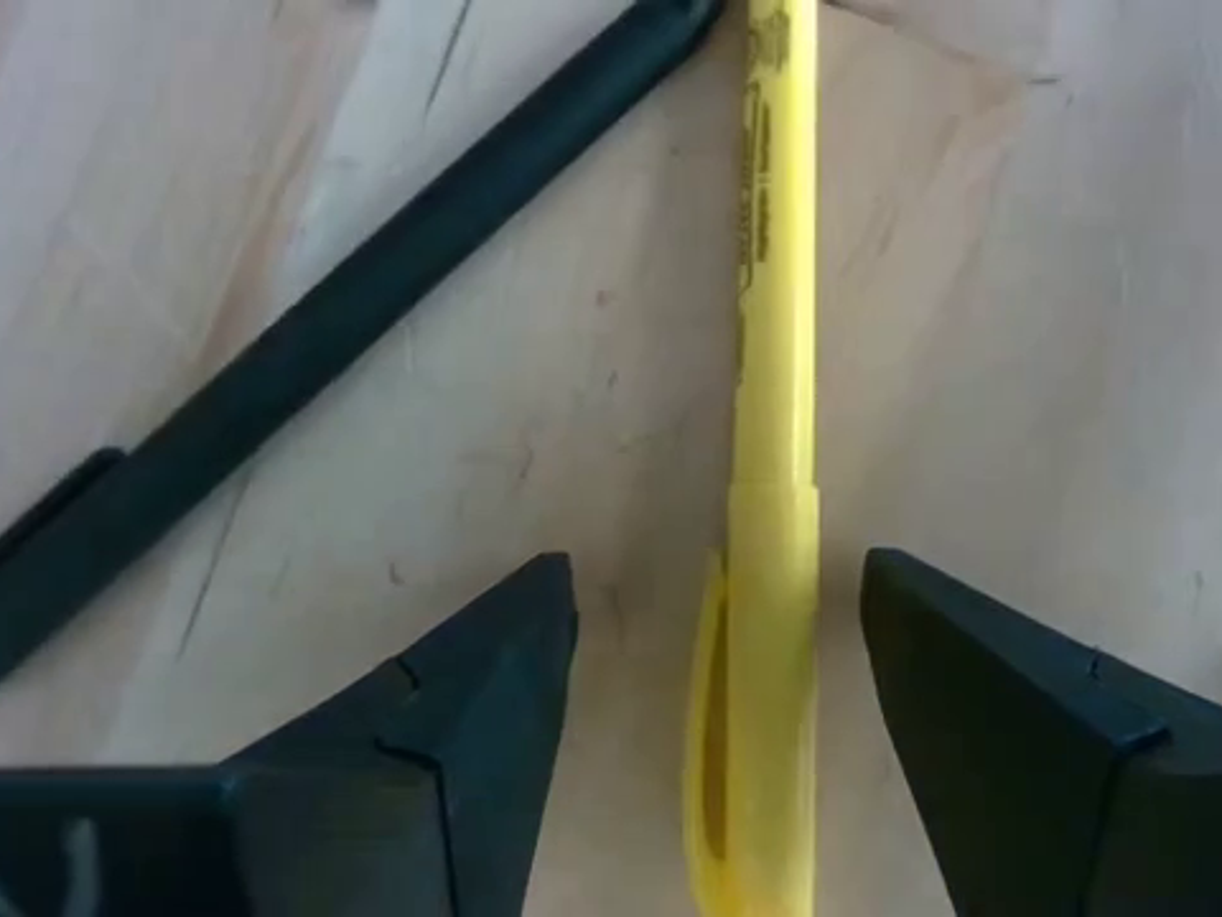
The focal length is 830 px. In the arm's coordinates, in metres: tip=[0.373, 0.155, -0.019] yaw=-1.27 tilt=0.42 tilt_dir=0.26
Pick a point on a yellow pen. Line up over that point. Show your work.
Yellow pen: pixel (767, 434)
Going straight down, the gripper lands at: (739, 599)
Gap right in the image ≈ 0.001 m
Gap up in the image ≈ 0.020 m
Image right, in the arm's axes = (cos(yaw), sin(yaw)) = (cos(-1.27), sin(-1.27)) = (0.296, -0.955)
Image up, in the arm's axes = (-sin(yaw), cos(yaw)) = (0.955, 0.296)
Move = gap right * image right + gap up * image up = 0.001 * (0.296, -0.955) + 0.020 * (0.955, 0.296) = (0.019, 0.005) m
New position = tip + move = (0.373, 0.155) + (0.019, 0.005) = (0.392, 0.160) m
Distance to move = sqrt(0.019^2 + 0.005^2) = 0.01965 m
Lined up to begin with (within 0.02 m)? 0.01965 < 0.02, so yes
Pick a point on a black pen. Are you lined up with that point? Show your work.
Black pen: pixel (278, 357)
Going straight down, the gripper lands at: (739, 599)
Gap right in the image ≈ -0.054 m
Gap up in the image ≈ 0.028 m
Image right, in the arm's axes = (cos(yaw), sin(yaw)) = (cos(-1.27), sin(-1.27)) = (0.296, -0.955)
Image up, in the arm's axes = (-sin(yaw), cos(yaw)) = (0.955, 0.296)
Move = gap right * image right + gap up * image up = -0.054 * (0.296, -0.955) + 0.028 * (0.955, 0.296) = (0.011, 0.060) m
New position = tip + move = (0.373, 0.155) + (0.011, 0.060) = (0.384, 0.215) m
Distance to move = sqrt(0.011^2 + 0.060^2) = 0.061 m
Lined up (within 0.02 m)? 0.061 >= 0.02, so no
